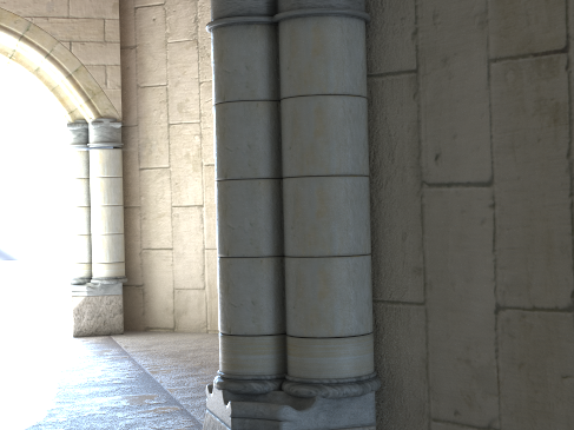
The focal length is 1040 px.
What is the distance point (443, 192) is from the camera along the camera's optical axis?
2.97 m

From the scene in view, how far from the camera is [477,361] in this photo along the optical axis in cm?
289

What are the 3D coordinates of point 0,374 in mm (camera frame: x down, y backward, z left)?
(989, -6601, 1774)

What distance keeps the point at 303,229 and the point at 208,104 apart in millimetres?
5605

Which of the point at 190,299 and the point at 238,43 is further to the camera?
the point at 190,299

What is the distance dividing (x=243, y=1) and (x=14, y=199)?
7558 mm

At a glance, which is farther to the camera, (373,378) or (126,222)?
(126,222)

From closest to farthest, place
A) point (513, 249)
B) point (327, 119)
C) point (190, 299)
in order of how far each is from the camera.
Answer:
1. point (513, 249)
2. point (327, 119)
3. point (190, 299)

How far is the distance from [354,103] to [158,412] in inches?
102

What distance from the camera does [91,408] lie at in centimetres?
530

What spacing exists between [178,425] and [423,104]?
235cm

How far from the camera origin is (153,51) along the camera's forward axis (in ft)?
28.7

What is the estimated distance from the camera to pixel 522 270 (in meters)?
2.78

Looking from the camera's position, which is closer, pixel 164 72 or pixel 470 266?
pixel 470 266

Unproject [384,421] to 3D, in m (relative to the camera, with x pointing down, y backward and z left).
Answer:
(0.62, -3.14, -0.30)

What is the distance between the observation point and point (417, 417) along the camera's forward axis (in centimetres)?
305

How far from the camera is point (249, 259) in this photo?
3.10 m

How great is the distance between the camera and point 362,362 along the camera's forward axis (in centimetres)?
302

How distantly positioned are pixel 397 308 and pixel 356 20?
33.7 inches

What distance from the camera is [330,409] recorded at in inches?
117

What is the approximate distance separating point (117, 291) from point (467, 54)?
610 cm

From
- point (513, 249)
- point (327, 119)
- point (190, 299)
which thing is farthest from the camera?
point (190, 299)

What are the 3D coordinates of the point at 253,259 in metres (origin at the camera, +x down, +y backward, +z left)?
(0.13, -3.10, 0.10)
